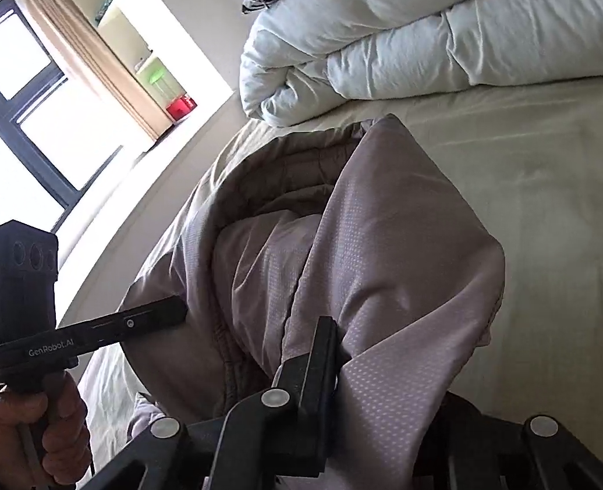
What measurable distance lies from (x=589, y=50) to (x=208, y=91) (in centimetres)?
182.5

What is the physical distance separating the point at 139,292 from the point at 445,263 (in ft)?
0.687

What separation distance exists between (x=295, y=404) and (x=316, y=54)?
2.016 ft

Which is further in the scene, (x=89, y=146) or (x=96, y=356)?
(x=89, y=146)

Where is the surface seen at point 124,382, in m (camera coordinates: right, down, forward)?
(-0.270, 0.202, 0.464)

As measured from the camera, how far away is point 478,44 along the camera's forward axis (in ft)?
1.232

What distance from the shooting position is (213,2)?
1.576m

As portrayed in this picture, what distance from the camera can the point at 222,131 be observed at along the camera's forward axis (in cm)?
165.9

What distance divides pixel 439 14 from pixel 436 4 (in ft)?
0.064

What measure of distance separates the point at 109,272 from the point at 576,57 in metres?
1.517

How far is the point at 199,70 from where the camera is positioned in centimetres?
167.9

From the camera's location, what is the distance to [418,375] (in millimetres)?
79

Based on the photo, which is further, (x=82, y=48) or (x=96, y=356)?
(x=82, y=48)

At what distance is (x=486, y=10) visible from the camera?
344mm

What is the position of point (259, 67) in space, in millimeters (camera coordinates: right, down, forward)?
(-89, -340, 630)

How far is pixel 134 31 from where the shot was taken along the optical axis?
69.90 inches

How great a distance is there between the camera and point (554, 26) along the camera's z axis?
0.949ft

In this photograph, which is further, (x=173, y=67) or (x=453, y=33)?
(x=173, y=67)

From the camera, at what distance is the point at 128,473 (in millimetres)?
58

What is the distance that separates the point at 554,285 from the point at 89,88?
246.7 centimetres

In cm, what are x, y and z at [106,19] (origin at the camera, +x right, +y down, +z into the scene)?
(-128.2, -136.8, 167.2)

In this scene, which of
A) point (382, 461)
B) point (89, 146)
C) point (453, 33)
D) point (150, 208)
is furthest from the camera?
point (89, 146)

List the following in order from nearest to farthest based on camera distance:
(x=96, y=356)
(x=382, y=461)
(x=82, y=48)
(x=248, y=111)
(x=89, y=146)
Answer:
(x=382, y=461)
(x=96, y=356)
(x=248, y=111)
(x=82, y=48)
(x=89, y=146)
